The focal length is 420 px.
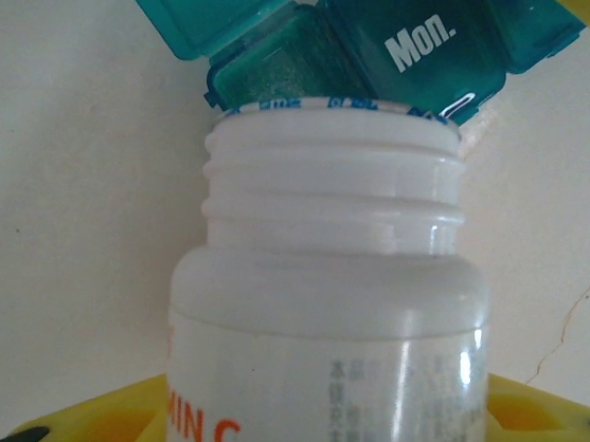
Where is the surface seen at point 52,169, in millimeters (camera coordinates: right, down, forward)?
(-57, -12, 100)

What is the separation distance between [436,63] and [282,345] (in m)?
0.069

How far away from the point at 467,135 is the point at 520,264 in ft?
0.151

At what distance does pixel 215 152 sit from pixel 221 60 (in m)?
0.028

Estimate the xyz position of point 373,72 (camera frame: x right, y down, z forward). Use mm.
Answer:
(16, -30, 85)

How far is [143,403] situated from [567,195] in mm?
129

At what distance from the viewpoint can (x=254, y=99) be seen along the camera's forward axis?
0.084 metres

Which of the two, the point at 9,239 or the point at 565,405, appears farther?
the point at 9,239

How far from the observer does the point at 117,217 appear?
0.105 meters

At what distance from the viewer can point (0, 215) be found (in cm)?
10.0

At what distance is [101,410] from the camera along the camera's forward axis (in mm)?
68

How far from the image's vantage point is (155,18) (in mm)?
73

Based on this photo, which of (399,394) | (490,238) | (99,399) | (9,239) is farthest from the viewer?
(490,238)

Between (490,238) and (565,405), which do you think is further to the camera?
(490,238)

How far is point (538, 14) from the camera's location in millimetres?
87

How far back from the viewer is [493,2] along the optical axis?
8.5 cm

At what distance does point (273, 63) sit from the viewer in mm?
83
